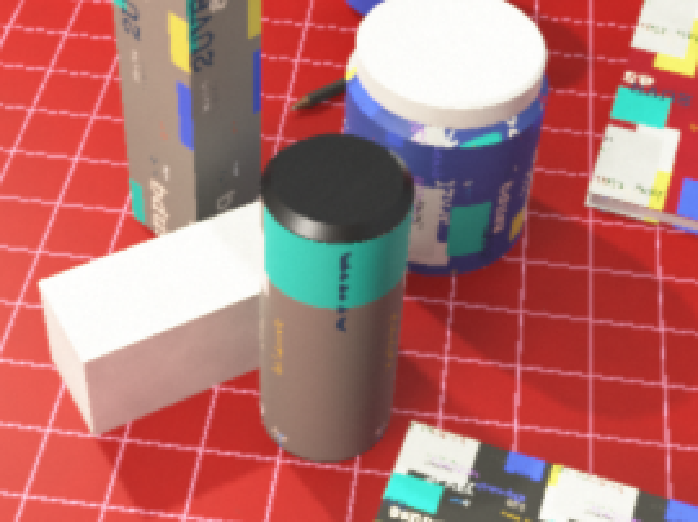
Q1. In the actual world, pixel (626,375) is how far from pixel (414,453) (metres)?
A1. about 0.147 m

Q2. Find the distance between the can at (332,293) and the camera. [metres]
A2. about 0.468 m

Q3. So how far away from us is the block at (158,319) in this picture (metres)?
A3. about 0.531 m

